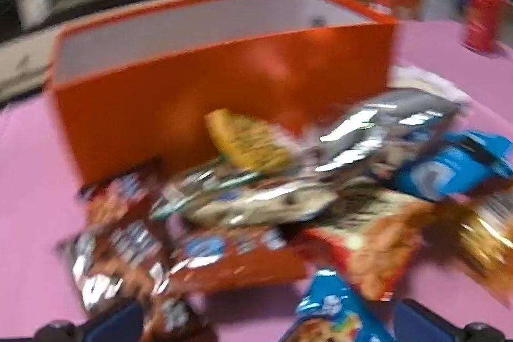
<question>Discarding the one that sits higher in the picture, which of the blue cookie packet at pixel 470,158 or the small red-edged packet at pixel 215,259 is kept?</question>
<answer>The small red-edged packet.</answer>
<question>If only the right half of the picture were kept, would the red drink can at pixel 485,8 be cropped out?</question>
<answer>No.</answer>
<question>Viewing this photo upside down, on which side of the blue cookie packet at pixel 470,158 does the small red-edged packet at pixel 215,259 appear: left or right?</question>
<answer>Right.</answer>
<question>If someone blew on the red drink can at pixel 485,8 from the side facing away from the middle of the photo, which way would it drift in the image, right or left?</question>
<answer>Left.</answer>
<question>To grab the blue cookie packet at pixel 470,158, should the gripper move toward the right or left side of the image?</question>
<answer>Right.</answer>
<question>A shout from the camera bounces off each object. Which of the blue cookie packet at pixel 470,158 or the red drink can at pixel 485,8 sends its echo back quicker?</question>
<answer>The blue cookie packet.</answer>
